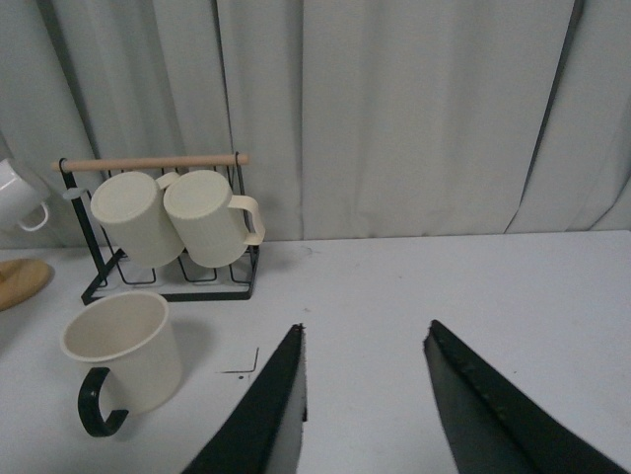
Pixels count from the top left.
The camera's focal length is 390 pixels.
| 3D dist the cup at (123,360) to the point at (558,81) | 58.8cm |
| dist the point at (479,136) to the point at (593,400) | 34.4cm |
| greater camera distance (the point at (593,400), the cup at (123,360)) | the point at (593,400) |
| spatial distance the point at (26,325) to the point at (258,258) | 31.3cm |
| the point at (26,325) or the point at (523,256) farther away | the point at (523,256) |
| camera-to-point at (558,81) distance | 49.8cm |
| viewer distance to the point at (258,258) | 60.9cm |
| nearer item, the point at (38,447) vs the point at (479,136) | the point at (38,447) |
